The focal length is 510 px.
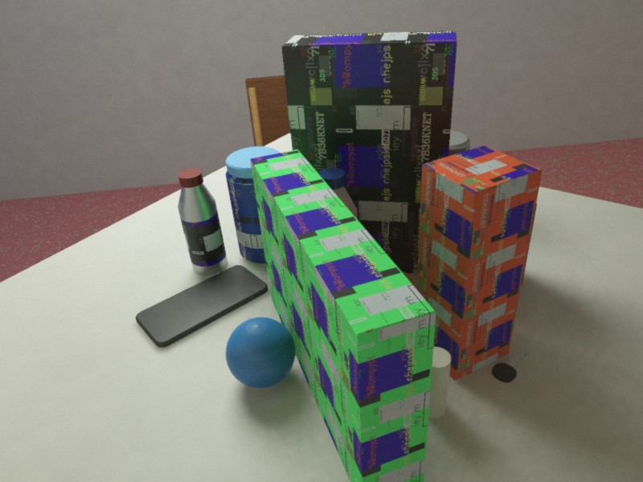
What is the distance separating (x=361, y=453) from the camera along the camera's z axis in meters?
0.366

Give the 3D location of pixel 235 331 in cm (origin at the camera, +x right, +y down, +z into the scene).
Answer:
(-8.6, 9.0, 50.7)

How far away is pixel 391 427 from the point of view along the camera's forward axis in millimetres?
362

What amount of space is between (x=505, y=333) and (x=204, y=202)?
388mm

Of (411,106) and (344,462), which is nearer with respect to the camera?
(344,462)

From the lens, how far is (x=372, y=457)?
0.373 metres

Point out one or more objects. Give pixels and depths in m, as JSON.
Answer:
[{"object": "ball", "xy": [260, 352], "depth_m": 0.484}, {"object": "phone", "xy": [200, 305], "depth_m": 0.631}, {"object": "box", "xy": [347, 321], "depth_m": 0.317}, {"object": "key", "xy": [508, 368], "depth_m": 0.520}]

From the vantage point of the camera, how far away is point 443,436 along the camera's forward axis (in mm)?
462

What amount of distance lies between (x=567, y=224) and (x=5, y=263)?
8.562 ft

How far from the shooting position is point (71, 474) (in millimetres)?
455

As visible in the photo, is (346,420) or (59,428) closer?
(346,420)

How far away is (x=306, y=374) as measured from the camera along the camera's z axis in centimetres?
51.8

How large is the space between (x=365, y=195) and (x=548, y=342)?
263 mm

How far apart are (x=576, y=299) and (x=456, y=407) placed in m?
0.230

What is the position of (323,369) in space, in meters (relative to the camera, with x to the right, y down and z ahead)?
(0.002, 0.108, 0.427)

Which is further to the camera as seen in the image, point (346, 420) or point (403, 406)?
point (346, 420)

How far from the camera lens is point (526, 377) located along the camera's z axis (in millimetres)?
512

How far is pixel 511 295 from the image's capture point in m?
0.491
